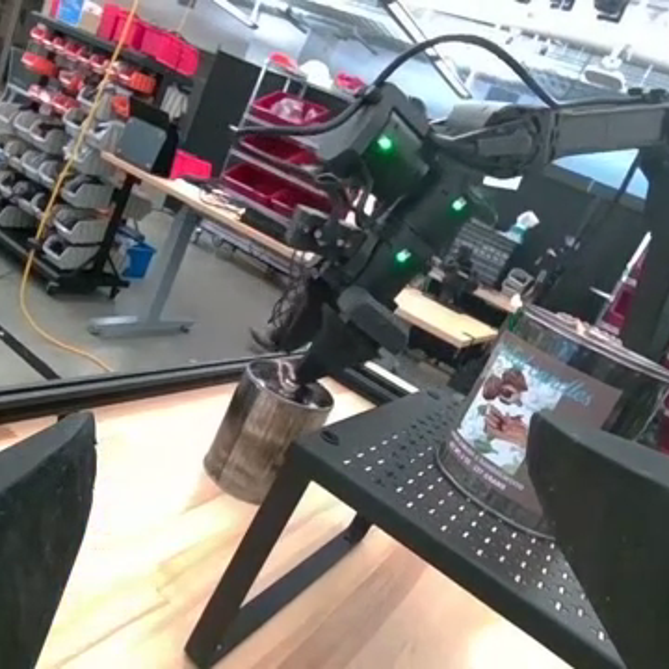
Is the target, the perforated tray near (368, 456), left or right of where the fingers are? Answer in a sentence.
With the gripper as reference, the perforated tray near (368, 456) sits to the right.
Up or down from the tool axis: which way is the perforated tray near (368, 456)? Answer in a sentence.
In the gripper's frame, pointing straight at the perforated tray near (368, 456) requires the gripper to move down.
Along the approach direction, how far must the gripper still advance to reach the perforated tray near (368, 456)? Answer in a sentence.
The forward distance from the fingertips along the approach axis to the perforated tray near (368, 456) is 14.5 centimeters.
